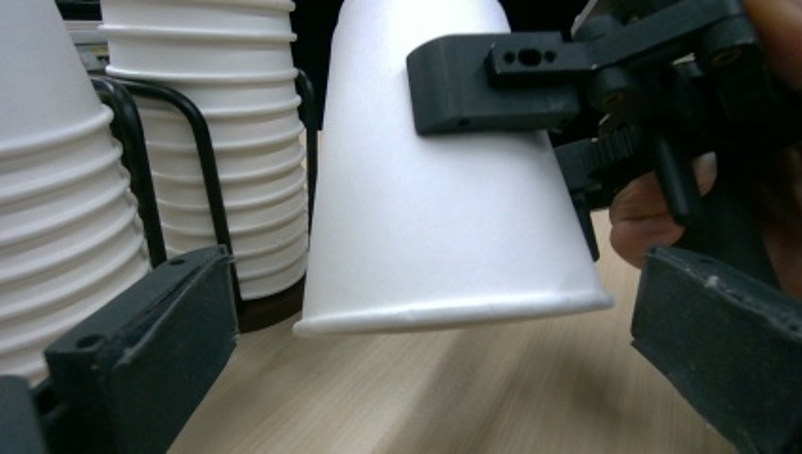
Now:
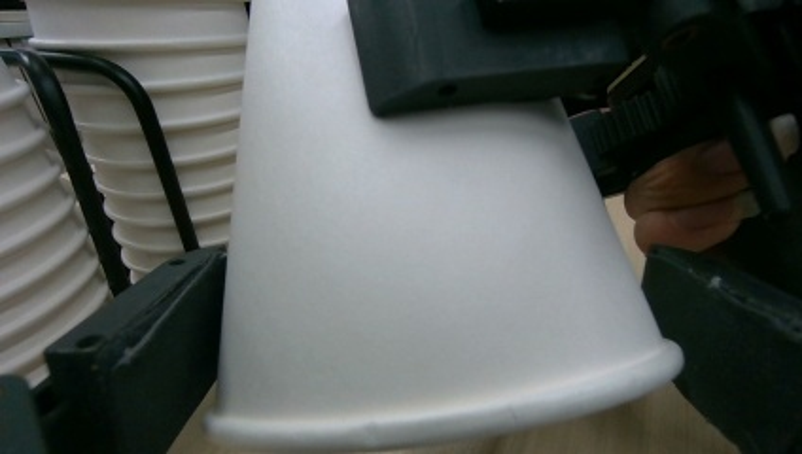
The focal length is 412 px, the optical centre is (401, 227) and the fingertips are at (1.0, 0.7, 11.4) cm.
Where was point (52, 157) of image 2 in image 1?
[122, 172]
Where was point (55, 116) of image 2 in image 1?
[132, 137]
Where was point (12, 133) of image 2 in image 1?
[97, 151]
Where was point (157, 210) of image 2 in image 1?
[201, 220]
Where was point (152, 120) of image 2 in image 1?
[206, 142]
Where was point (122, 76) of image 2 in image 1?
[185, 104]
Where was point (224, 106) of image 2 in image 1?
[267, 132]
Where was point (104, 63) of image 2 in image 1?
[172, 92]
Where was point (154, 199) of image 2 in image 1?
[199, 211]
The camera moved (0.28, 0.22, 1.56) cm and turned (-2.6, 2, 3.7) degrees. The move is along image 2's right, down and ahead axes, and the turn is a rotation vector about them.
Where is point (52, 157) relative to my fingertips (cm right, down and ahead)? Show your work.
Match in image 1: (122, 172)
Lens distortion: small
Corrected for the turn = (122, 172) rotated by (2.6, -2, -3.7) degrees = (95, 170)
Shift in x = 95 - 52 = 43 px
Pixels from centre = 95 - 401 = -306 px
Depth = (focal length × move right - pixels from centre × move ahead) / shift = (412 × 0.28 - (-306) × 1.56) / 43 = (115.36 - (-477.36)) / 43 = 592.72 / 43 = 13.8 cm
Right of the camera = (x - centre x) × depth / focal length = (52 - 401) × 13.8 / 412 = -11.7 cm
Down from the camera = (y - centre y) × depth / focal length = (157 - 227) × 13.8 / 412 = -2.3 cm
Offset = (right, down, depth) - fingertips = (-11.7, -2.3, 13.8) - (1.0, 0.7, 11.4) = (-12.7, -3.0, 2.4) cm
Between the fingers? no
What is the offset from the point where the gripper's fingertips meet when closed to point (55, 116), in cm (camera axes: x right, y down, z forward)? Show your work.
Match in image 1: (132, 137)
Lens distortion: small
Corrected for the turn = (132, 137) rotated by (2.6, -2, -3.7) degrees = (102, 133)
Shift in x = 102 - 55 = 47 px
Pixels from centre = 102 - 401 = -299 px
Depth = (focal length × move right - pixels from centre × move ahead) / shift = (412 × 0.28 - (-299) × 1.56) / 47 = (115.36 - (-466.44)) / 47 = 581.8 / 47 = 12.4 cm
Right of the camera = (x - centre x) × depth / focal length = (55 - 401) × 12.4 / 412 = -10.4 cm
Down from the camera = (y - centre y) × depth / focal length = (116 - 227) × 12.4 / 412 = -3.3 cm
Offset = (right, down, depth) - fingertips = (-10.4, -3.3, 12.4) - (1.0, 0.7, 11.4) = (-11.4, -4.0, 1.0) cm
Between the fingers? no
